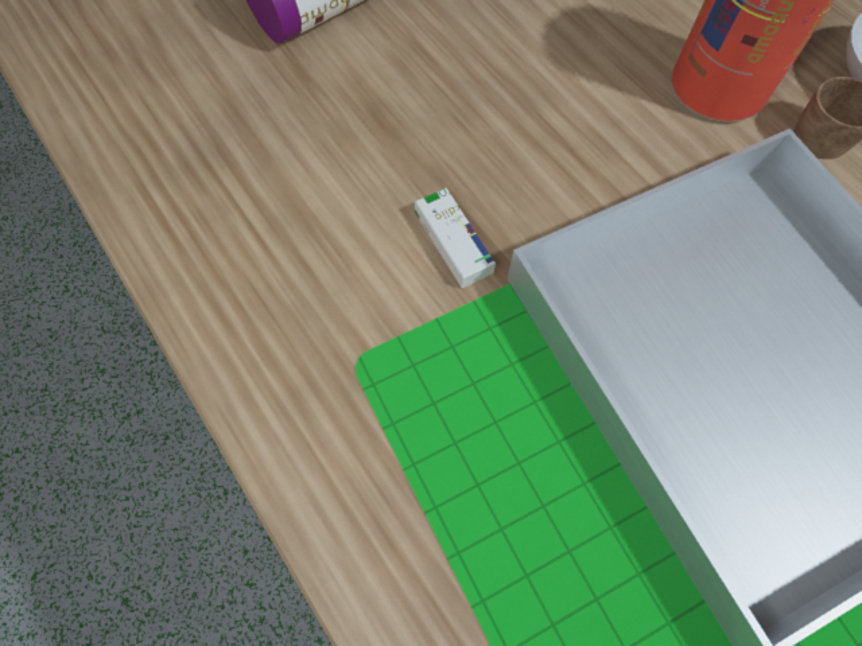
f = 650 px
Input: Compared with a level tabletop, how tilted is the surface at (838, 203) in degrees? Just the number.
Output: 90
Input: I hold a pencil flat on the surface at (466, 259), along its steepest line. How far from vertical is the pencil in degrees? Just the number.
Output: 90
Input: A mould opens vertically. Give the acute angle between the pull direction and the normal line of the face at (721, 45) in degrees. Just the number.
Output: 90
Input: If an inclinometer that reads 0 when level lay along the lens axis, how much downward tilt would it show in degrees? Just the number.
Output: 66
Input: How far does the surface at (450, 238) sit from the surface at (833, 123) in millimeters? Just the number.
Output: 247
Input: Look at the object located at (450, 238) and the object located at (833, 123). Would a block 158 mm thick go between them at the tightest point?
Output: Yes.
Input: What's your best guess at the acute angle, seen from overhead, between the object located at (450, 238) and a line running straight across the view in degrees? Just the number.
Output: 62
